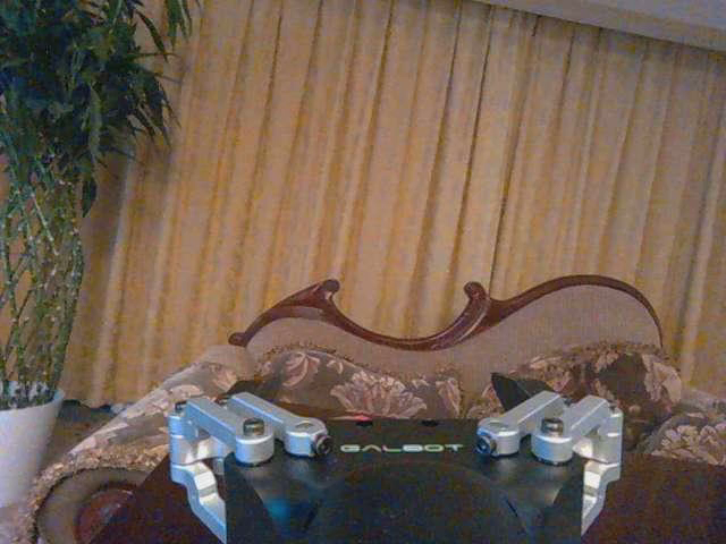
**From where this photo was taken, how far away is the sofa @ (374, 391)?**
Approx. 1.46 m

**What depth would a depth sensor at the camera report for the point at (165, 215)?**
Approx. 2.16 m

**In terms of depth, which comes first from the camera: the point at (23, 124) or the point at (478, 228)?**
The point at (23, 124)

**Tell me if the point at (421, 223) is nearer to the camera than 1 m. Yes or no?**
No

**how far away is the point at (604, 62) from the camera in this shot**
Approx. 2.29 m

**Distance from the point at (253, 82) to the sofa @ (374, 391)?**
Approx. 1.60 m

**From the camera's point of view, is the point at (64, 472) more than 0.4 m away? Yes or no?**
Yes

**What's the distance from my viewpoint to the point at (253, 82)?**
Approx. 2.16 m

